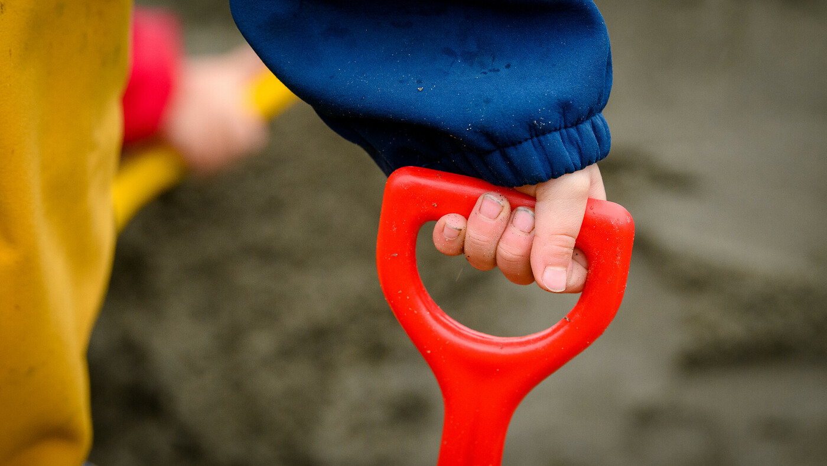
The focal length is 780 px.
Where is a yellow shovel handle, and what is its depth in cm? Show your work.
Pixel: (171, 165)
Edges: (113, 204), (283, 84)
Apparent size = sqrt((283 - 113)**2 + (204 - 84)**2) = 208 px
True size ~ 14.0 cm
Depth = focal length * true size / apparent size = 780 * 14.0 / 208 = 52.5 cm
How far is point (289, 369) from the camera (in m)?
0.546
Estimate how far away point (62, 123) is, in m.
0.268
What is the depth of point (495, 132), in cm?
24.1
